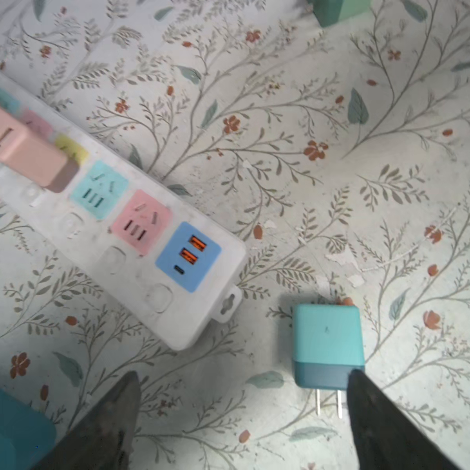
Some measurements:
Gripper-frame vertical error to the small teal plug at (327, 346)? 3.9cm down
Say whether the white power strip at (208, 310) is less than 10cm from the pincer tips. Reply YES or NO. YES
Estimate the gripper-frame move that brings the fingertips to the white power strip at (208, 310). 2.0cm to the left, 2.8cm down and 6.9cm forward
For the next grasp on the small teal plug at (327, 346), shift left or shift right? right
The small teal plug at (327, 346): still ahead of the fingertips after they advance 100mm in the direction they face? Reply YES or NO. NO
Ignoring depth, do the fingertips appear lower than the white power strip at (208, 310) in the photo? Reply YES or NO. YES
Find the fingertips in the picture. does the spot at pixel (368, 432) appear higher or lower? lower
